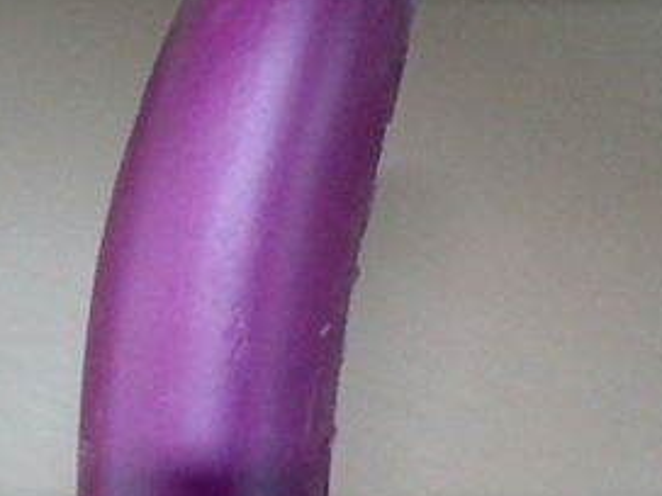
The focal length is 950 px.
1. Depth reading at the purple eggplant located at <237, 317>?
Approx. 115 millimeters.
2. Tell me the distance from the camera to the spot at <643, 295>.
Approx. 300 millimeters.
3. Of the spot at <239, 348> and the spot at <371, 290>, which has the smaller depth?
The spot at <239, 348>.
4. Where along the depth axis is the spot at <646, 217>, counting from the camera?
Approx. 305 millimeters.
5. what is distance between the purple eggplant located at <237, 317> and the spot at <643, 295>
Approx. 214 millimeters.
6. Give the depth of the spot at <125, 161> relative to the camera.
Approx. 126 millimeters.
7. Based on this photo, what's the distance between the spot at <125, 161> and the spot at <646, 166>?
Approx. 223 millimeters.
8. Guess how far the spot at <646, 166> is from the lens.
Approx. 309 millimeters.
